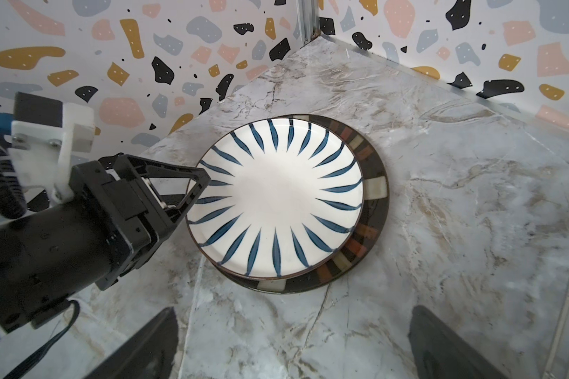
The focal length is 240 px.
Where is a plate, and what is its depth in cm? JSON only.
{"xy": [275, 213], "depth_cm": 25.8}
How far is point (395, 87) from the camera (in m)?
0.378
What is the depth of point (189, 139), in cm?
37.9
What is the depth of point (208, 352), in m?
0.217
